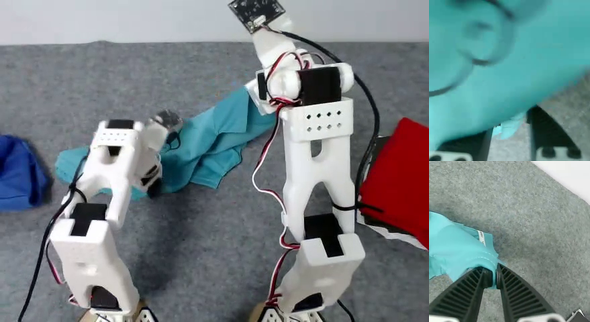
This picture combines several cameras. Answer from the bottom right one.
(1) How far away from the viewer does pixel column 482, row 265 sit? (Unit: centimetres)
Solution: 13.2 centimetres
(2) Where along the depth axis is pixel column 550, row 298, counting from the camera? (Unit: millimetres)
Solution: 334 millimetres
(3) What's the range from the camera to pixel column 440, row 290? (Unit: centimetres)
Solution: 28.0 centimetres
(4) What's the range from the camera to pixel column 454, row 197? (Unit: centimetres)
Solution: 31.0 centimetres
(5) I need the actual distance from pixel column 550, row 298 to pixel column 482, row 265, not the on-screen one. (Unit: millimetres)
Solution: 246 millimetres
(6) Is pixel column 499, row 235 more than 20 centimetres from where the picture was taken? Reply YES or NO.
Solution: YES
